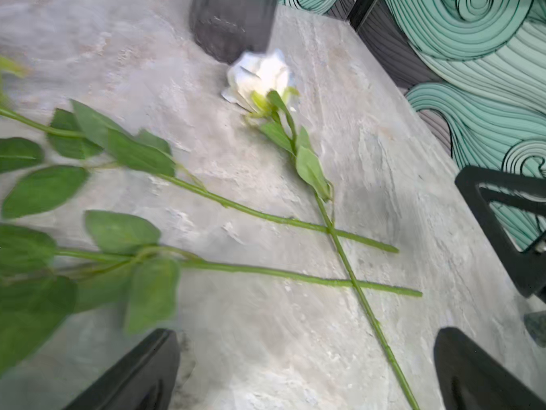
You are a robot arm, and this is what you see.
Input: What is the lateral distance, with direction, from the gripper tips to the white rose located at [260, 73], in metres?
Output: left 0.047
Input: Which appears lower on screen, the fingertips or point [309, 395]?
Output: point [309, 395]
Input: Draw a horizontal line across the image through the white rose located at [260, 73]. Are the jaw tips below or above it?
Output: below
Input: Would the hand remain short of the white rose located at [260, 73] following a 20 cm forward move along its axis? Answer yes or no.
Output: yes
